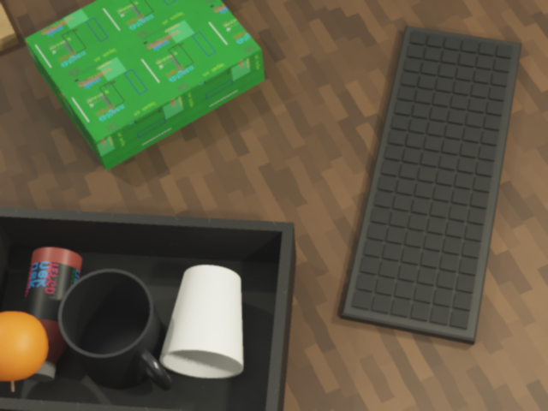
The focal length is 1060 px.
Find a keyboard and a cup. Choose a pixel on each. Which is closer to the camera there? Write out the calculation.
Keyboard: pixel (435, 187), depth ≈ 108.6 cm
Cup: pixel (205, 325), depth ≈ 95.9 cm
Depths: 95.9 < 108.6
Closer: cup
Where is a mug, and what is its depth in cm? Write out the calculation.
Pixel: (113, 325)
Edges: (90, 273), (134, 386)
Size in pixels = √((134 − 90)² + (386 − 273)²) = 121 px
Physical size ≈ 11.7 cm
Depth = focal length × physical size ÷ size in pixels = 1060 × 11.7 ÷ 121 = 102.5 cm
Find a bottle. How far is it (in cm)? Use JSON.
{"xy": [48, 299], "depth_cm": 100.6}
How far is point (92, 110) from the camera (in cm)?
110.0
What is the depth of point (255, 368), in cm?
101.4
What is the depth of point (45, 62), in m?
1.133
